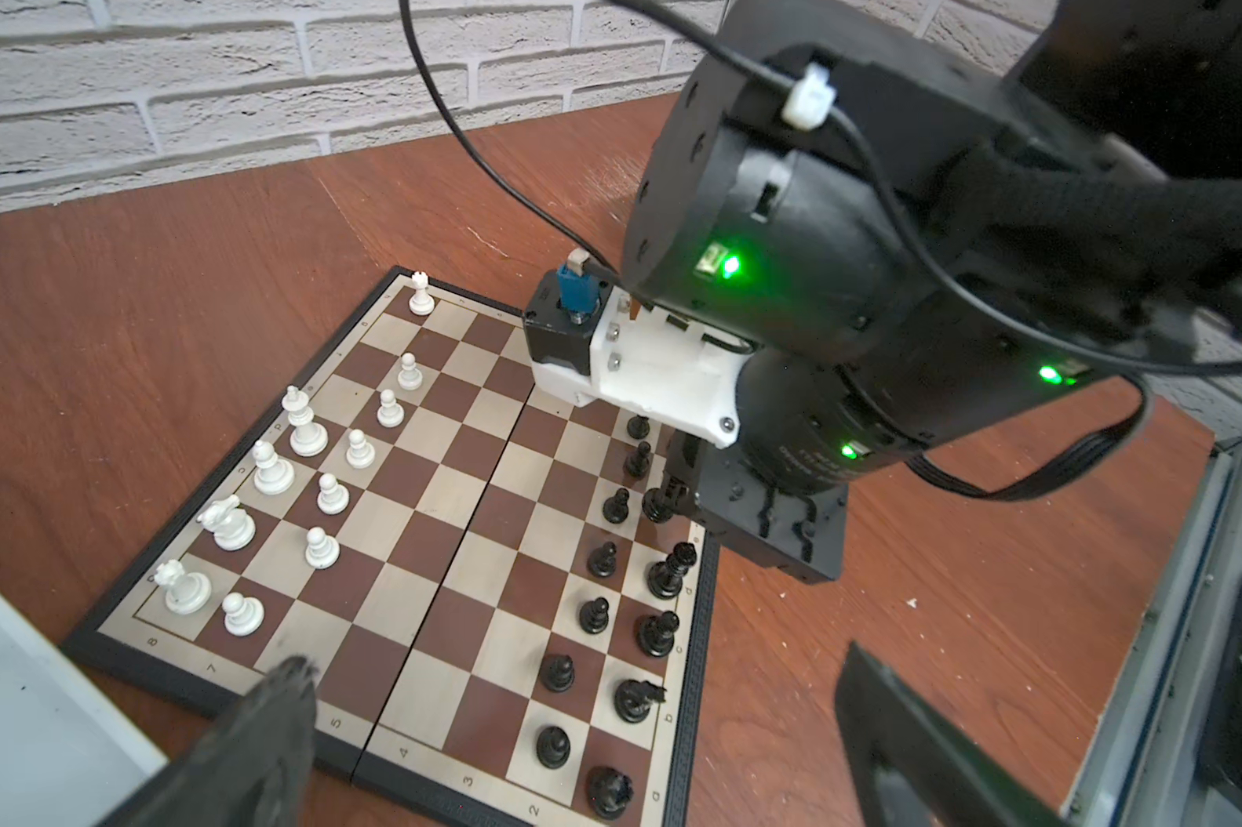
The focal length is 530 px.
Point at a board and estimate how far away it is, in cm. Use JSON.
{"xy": [427, 625], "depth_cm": 27.0}
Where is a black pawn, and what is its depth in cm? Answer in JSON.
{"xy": [552, 746], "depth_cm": 24.4}
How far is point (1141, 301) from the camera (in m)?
0.11
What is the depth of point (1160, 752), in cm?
31.2
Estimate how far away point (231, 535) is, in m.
0.27
